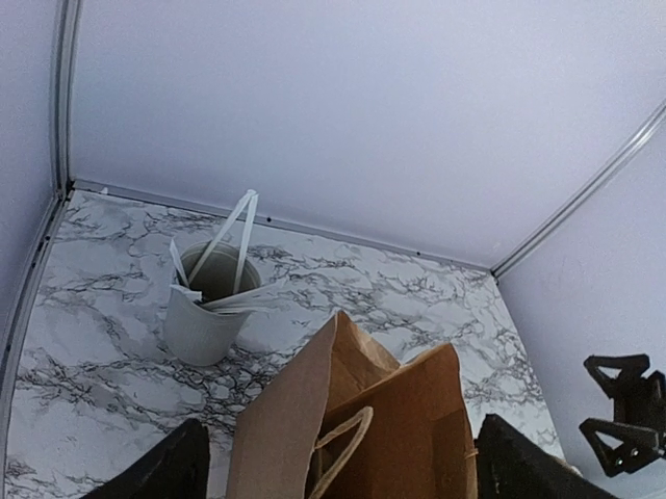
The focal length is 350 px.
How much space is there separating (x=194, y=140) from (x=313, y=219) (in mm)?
310

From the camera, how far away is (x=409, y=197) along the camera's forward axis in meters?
0.76

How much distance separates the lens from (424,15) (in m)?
0.45

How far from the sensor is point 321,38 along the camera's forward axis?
0.46 metres

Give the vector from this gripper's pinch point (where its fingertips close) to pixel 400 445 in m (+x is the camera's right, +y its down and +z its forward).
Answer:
(0.053, 0.115, 0.186)

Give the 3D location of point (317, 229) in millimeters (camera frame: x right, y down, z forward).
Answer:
(-47, -59, 765)

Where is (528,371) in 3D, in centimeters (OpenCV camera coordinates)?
(50.9, 31.1, 82.2)

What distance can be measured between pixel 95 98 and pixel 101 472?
0.54 meters

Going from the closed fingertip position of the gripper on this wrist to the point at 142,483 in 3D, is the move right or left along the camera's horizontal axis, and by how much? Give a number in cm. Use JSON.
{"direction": "left", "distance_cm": 4.4}

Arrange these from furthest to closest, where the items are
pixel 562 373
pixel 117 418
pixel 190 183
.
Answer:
pixel 562 373 → pixel 190 183 → pixel 117 418

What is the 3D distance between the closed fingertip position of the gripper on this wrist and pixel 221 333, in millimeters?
336

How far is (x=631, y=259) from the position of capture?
27.47 inches

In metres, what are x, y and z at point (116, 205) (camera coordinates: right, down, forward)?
(-0.400, -0.091, 0.539)

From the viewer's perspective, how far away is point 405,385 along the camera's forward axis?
291mm

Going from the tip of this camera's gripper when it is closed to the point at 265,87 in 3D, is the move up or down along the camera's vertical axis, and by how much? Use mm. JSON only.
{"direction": "up", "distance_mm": 319}

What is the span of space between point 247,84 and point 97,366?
0.47 metres

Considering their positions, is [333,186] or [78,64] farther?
[333,186]

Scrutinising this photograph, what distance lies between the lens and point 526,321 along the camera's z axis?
3.157 feet

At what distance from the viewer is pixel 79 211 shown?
0.49 metres

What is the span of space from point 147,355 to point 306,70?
0.48 m

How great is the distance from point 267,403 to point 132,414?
0.707ft

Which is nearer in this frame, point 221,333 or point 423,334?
point 221,333

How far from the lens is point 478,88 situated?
1.847 feet

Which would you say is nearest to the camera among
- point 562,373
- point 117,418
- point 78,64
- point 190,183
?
point 117,418

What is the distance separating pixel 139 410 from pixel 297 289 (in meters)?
0.34

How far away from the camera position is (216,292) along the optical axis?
17.71 inches
